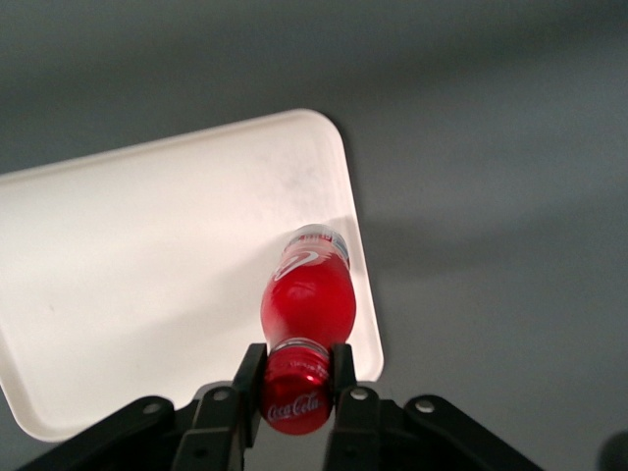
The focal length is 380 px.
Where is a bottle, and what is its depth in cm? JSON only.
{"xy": [308, 301], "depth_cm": 17.5}
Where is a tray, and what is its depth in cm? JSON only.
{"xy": [140, 250], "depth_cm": 34.6}
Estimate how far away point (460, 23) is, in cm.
30.6
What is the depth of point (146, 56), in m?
0.312
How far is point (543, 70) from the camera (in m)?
0.313
